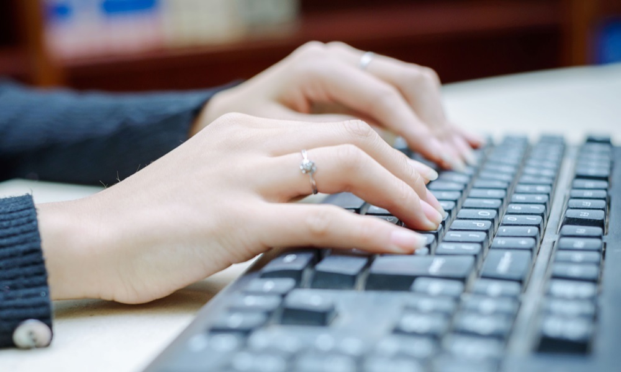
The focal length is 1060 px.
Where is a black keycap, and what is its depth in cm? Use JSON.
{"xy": [414, 269], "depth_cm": 36.6}
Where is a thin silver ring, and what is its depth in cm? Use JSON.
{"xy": [308, 169], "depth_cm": 41.0}
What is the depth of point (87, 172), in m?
0.606
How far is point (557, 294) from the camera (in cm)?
34.3
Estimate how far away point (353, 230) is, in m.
0.390
